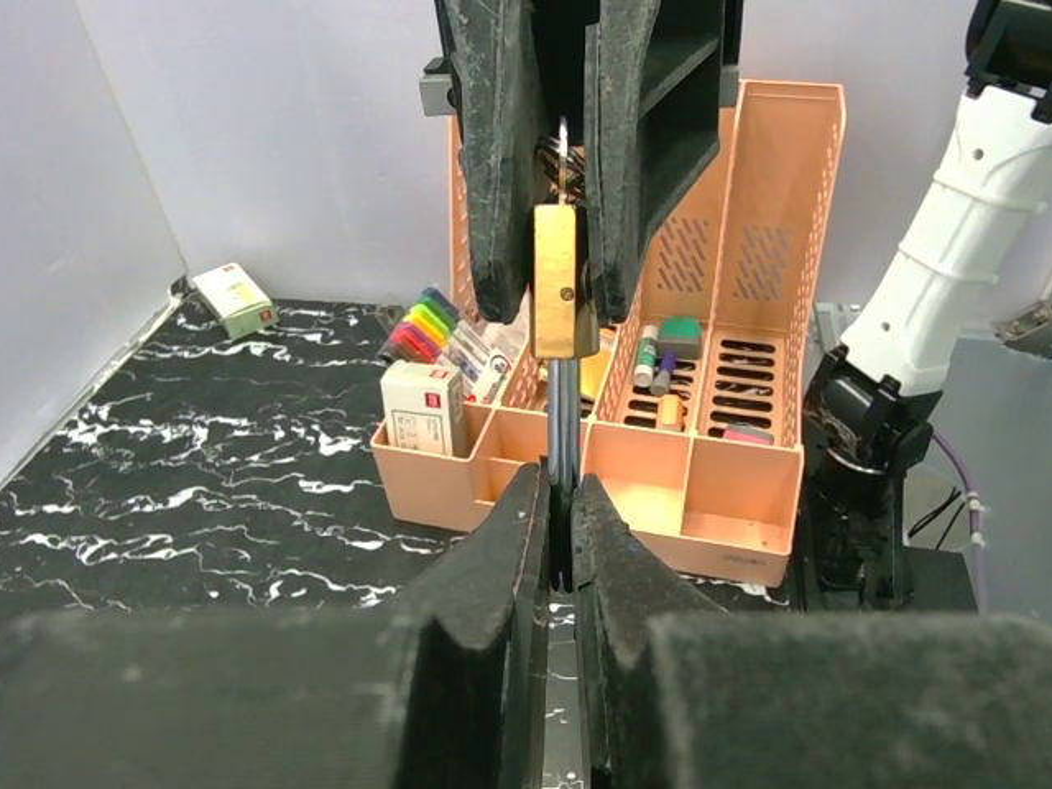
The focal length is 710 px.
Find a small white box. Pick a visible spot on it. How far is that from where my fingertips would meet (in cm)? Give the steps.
Where the fingertips would meet: at (560, 486), depth ~ 14.9 cm
Small white box: at (423, 387), depth ~ 53.9 cm
Ahead = object depth - fingertip depth = 53.9 - 14.9 = 39.0 cm
Right of the fingertips ~ -11.0 cm
Down from the fingertips ~ -2.8 cm
Distance = sqrt(ahead**2 + right**2 + down**2) = sqrt(39.0**2 + (-11.0)**2 + (-2.8)**2) = 40.6 cm
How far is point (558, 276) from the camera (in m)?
0.116
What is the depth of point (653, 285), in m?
0.758
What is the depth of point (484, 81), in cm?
11.6
